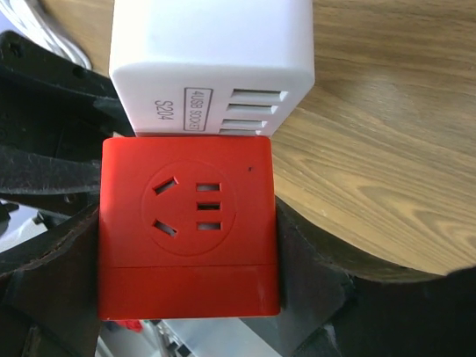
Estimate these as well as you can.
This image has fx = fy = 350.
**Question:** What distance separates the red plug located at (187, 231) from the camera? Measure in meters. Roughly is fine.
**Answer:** Estimated at 0.11 m.

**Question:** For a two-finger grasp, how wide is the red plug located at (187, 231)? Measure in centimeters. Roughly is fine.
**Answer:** Probably around 6 cm.

